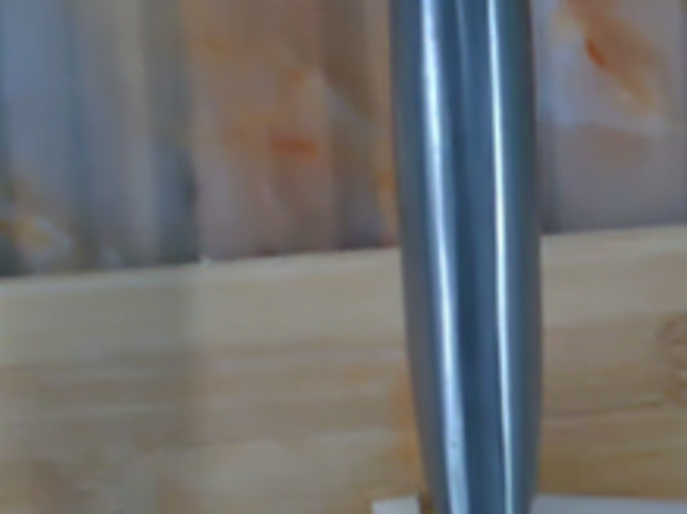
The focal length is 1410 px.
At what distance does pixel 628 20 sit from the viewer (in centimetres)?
31.3

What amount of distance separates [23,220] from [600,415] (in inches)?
5.32

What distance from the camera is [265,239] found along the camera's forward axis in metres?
0.320

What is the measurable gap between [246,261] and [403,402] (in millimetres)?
45

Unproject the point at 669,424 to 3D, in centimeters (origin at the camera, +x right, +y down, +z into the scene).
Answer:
(6.9, 3.5, 29.3)

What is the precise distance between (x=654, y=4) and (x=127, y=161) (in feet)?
0.402

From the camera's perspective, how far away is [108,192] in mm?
325

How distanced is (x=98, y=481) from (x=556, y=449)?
9.7cm

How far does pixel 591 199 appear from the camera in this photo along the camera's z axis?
0.313 meters

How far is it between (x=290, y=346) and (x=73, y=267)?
0.056 meters

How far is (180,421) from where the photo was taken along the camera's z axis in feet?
0.998

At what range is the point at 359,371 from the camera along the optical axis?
0.986 feet

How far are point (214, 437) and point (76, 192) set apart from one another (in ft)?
0.213

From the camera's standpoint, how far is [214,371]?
0.997ft

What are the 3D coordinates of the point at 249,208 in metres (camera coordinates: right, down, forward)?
(-0.021, -0.011, 0.321)

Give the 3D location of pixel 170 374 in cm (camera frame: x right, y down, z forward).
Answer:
(-3.6, 2.5, 30.5)

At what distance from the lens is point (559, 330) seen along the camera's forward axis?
0.296 m

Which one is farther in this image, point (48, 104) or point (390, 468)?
point (48, 104)

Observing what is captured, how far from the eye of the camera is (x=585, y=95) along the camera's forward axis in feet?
1.029
